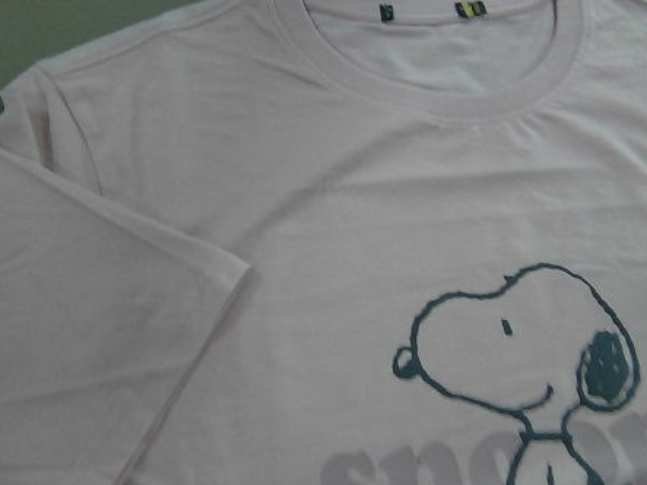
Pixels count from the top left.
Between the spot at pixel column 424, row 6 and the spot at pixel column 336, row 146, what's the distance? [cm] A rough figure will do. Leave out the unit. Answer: 11
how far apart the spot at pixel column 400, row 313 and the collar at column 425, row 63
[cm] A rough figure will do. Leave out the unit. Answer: 15
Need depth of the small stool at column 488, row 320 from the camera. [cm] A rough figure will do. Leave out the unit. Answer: small stool not visible
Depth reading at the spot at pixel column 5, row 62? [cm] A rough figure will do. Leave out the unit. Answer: 36
